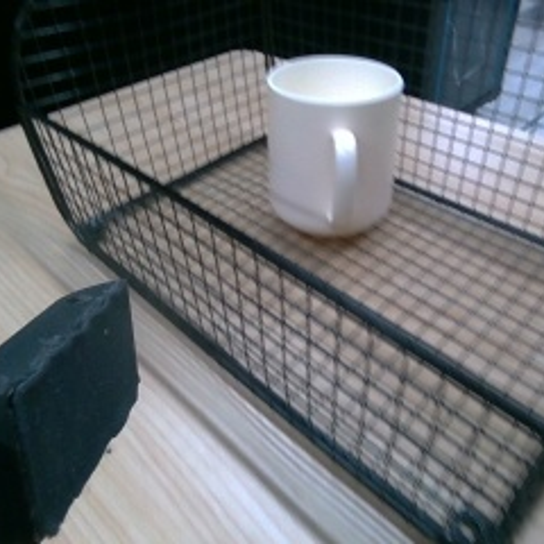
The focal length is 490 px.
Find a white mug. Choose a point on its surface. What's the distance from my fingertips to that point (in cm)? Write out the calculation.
Where the fingertips would meet: at (346, 300), depth ≈ 11.2 cm
White mug: at (327, 189), depth ≈ 29.0 cm
Ahead = object depth - fingertip depth = 29.0 - 11.2 = 17.8 cm
Right of the fingertips ≈ 0.3 cm
Down from the fingertips ≈ -5.5 cm
Distance = √(ahead² + right² + down²) = √(17.8² + 0.3² + (-5.5)²) = 18.6 cm
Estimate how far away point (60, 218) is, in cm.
37.0
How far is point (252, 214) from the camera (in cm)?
36.5
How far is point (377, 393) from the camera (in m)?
0.243
